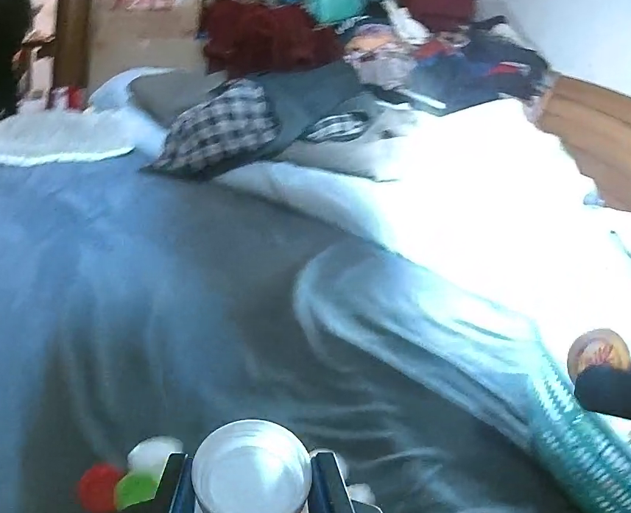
The z-distance from the camera to the spot at pixel [469, 188] is 920 millimeters.
Ranking the spot at pixel [69, 483] and the spot at pixel [273, 53] by depth, the farther comes out as the spot at pixel [273, 53].
The image puts the spot at pixel [577, 124] at a depth of 1516 millimeters.
Going straight from the spot at pixel [375, 256] to the spot at pixel [525, 399] covers 316 millimeters.
The spot at pixel [525, 399] sits 456 millimeters from the camera.
Given the spot at pixel [375, 256] and the spot at pixel [270, 35], the farther one from the lens is the spot at pixel [270, 35].
